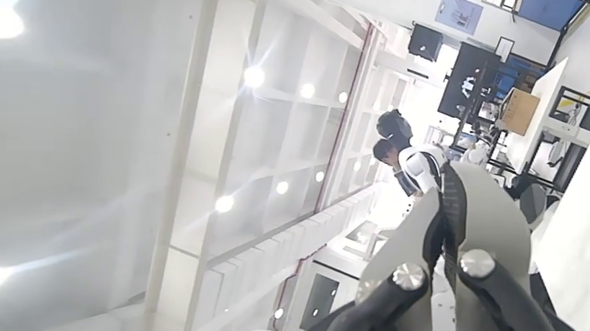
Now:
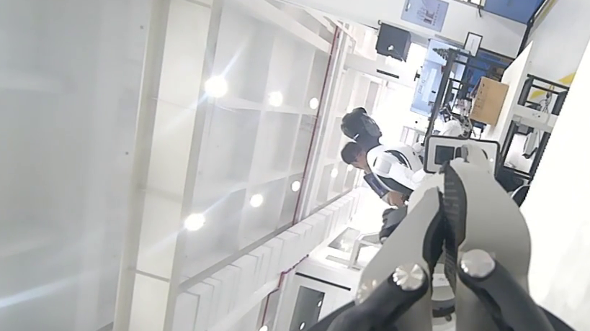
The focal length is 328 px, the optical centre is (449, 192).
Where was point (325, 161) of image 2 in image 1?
[349, 154]
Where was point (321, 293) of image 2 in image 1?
[336, 283]
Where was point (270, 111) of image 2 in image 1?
[301, 102]
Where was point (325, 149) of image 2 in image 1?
[350, 142]
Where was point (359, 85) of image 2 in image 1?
[388, 82]
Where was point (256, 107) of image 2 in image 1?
[289, 98]
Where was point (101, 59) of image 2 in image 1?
[153, 46]
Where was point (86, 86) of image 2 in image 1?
[139, 70]
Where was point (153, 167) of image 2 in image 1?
[192, 149]
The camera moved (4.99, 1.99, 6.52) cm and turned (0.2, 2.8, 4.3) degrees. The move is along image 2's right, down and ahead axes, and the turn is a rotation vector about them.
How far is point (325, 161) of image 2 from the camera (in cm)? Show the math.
Same point in image 1: (349, 154)
Lens distortion: small
With the camera's turn undone = (349, 154) rotated by (-0.2, -2.8, -4.3) degrees = (329, 163)
Parallax in x = 329 − 325 = 4 px, too small to triangulate
Estimated depth ≈ 583.8 cm
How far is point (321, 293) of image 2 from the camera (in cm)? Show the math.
Same point in image 1: (336, 283)
Lens distortion: small
With the camera's turn undone = (336, 283) rotated by (-0.2, -2.8, -4.3) degrees = (325, 295)
Parallax in x = 325 − 321 = 4 px, too small to triangulate
Estimated depth ≈ 552.5 cm
